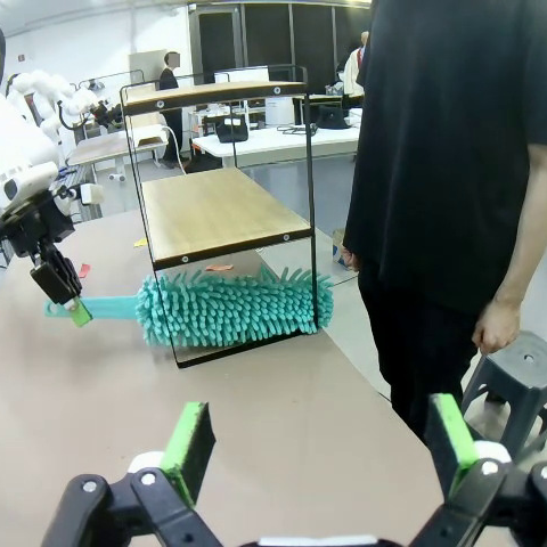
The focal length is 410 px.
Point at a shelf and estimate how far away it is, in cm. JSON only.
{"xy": [219, 210], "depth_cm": 60.3}
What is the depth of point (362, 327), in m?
1.999
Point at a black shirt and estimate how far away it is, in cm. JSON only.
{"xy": [457, 149], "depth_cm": 52.9}
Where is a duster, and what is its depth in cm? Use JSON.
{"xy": [235, 309], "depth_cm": 55.8}
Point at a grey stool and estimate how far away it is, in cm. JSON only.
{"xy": [525, 369], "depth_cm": 105.4}
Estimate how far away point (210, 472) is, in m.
0.393
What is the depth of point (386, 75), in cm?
61.5
